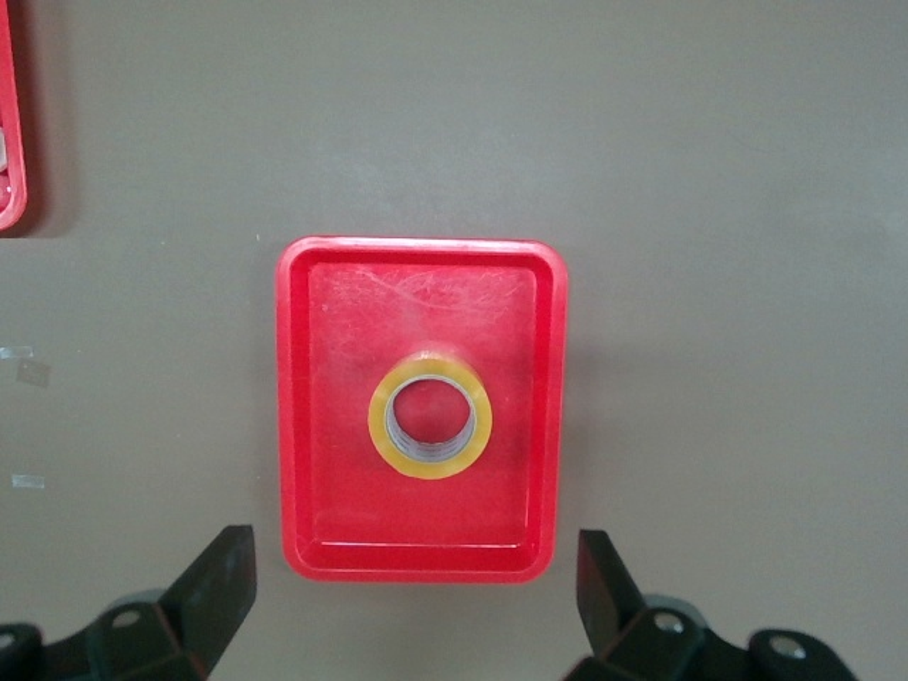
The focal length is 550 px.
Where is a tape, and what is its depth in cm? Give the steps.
Location: (412, 457)
Edge pixels: (401, 361), (457, 472)
Apparent size = sqrt((457 - 401)^2 + (472 - 361)^2) = 124 px
Actual size ≈ 11.4 cm
Distance = focal length * actual size / apparent size = 550 * 11.4 / 124 = 50.6 cm
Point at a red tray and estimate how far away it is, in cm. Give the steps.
Location: (366, 305)
Edge pixels: (415, 581), (422, 240)
Apparent size = sqrt((422 - 415)^2 + (581 - 240)^2) = 341 px
Actual size ≈ 33.0 cm
Distance = focal length * actual size / apparent size = 550 * 33.0 / 341 = 53.2 cm
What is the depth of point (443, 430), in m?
0.546
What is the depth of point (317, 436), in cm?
54.5
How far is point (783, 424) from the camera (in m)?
0.550
